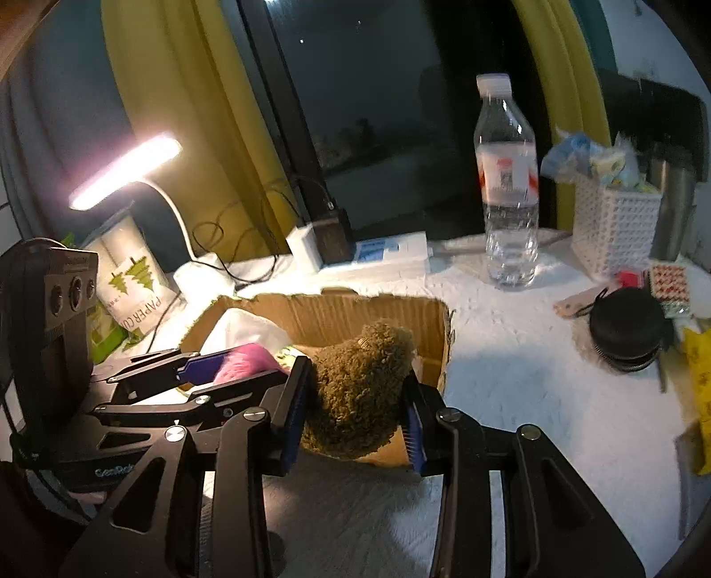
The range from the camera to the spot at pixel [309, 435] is 10 centimeters.
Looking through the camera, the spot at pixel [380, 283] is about 35 centimeters away.
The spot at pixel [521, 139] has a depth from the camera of 18 centimeters.
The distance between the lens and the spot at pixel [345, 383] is 9 centimeters.
